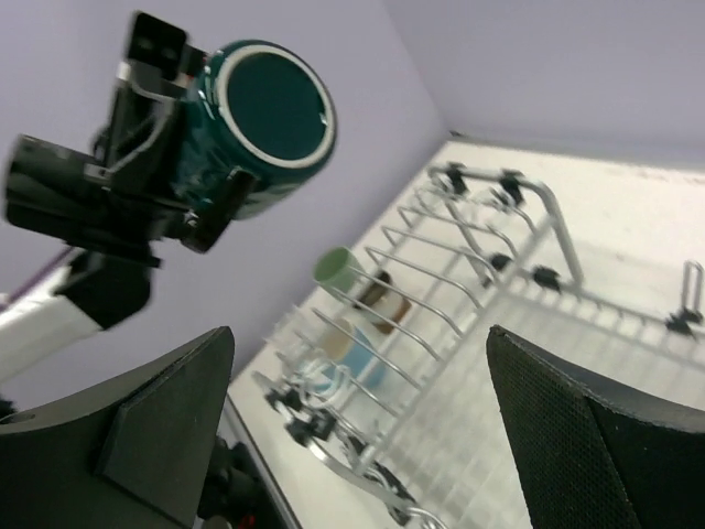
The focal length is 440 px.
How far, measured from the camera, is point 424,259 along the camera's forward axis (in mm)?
768

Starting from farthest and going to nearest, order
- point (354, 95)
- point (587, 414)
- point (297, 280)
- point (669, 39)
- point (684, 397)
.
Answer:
1. point (297, 280)
2. point (354, 95)
3. point (669, 39)
4. point (684, 397)
5. point (587, 414)

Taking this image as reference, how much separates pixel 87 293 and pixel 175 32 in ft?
0.731

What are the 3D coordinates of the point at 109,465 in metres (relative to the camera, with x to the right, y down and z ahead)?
(-0.044, 0.034, 0.075)

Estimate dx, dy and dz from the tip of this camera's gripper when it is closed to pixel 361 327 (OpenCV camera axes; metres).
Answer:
(0.002, 0.080, 0.599)

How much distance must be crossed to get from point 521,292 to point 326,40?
1.815ft

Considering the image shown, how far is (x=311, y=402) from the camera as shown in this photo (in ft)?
1.205

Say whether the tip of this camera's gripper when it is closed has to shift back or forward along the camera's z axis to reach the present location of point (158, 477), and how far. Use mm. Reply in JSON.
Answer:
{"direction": "back", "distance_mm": 57}

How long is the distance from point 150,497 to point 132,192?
0.238m

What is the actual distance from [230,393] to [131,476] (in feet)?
2.646

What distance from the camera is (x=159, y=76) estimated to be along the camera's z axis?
31.9 cm

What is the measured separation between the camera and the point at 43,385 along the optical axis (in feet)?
2.333

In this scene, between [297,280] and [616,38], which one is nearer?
[616,38]

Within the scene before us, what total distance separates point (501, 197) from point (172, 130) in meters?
0.280

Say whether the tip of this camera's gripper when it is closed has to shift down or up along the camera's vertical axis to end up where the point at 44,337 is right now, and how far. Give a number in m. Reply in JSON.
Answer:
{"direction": "down", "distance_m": 0.040}

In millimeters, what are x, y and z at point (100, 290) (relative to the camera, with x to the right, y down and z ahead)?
(-220, 16, 362)

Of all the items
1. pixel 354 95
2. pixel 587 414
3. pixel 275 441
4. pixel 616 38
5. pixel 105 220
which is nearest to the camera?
pixel 587 414

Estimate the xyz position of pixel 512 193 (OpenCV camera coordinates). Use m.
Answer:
(0.139, -0.072, 0.398)

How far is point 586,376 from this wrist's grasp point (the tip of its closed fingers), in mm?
76

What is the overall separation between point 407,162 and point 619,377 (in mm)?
618

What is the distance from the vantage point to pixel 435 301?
694 mm

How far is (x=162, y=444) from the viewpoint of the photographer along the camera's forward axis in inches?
3.72

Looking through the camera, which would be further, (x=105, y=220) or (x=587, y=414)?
(x=105, y=220)

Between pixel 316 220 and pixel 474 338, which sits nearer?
pixel 474 338

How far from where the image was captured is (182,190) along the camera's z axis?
0.871 ft

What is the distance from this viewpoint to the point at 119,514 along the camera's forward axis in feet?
0.258

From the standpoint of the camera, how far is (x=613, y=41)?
553 mm
